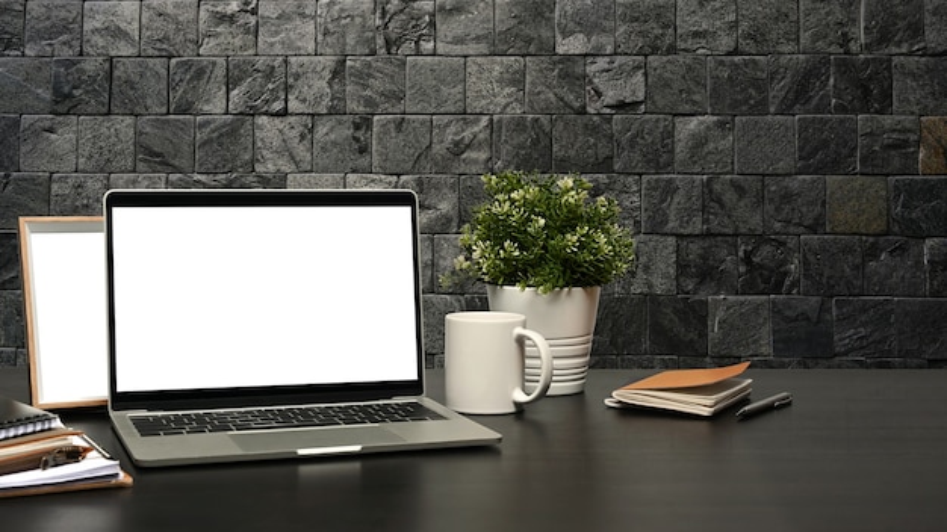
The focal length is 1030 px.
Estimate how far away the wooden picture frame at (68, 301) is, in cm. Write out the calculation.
Edge pixels: (61, 215), (72, 408)
Real size across the view ≈ 21.6 cm
Size in the image = √((72 - 61)² + (408 - 215)²) = 193 px
Depth = focal length · real size / size in the image = 1030 · 21.6 / 193 = 115.3 cm
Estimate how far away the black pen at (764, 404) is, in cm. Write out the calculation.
Edge pixels: (736, 416), (792, 396)
Real size across the view ≈ 7.0 cm
Size in the image = √((792 - 736)² + (416 - 396)²) = 59 px
Depth = focal length · real size / size in the image = 1030 · 7.0 / 59 = 122.2 cm
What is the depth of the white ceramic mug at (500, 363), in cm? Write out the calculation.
Edge pixels: (443, 363), (553, 363)
Real size across the view ≈ 12.4 cm
Size in the image = 553 - 443 = 110 px
Depth = focal length · real size / size in the image = 1030 · 12.4 / 110 = 116.1 cm
